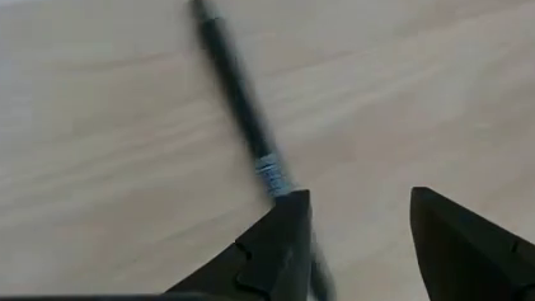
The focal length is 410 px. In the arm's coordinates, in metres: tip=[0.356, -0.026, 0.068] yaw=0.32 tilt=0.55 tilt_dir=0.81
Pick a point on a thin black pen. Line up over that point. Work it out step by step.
Thin black pen: at (243, 110)
Where the gripper would land: (262, 160)
Offset right in the picture ≈ -0.008 m
Offset up in the picture ≈ 0.021 m
Picture right, in the arm's axes = (cos(yaw), sin(yaw)) = (cos(0.32), sin(0.32)) = (0.949, 0.315)
Picture up, in the arm's axes = (-sin(yaw), cos(yaw)) = (-0.315, 0.949)
Move = offset right × picture right + offset up × picture up = -0.008 × (0.949, 0.315) + 0.021 × (-0.315, 0.949) = (-0.014, 0.017) m
New position = tip + move = (0.356, -0.026) + (-0.014, 0.017) = (0.342, -0.009) m
Distance to move = √((-0.014)² + 0.017²) = 0.022 m
Lined up to begin with (within 0.02 m)? 0.022 ≥ 0.02, so no
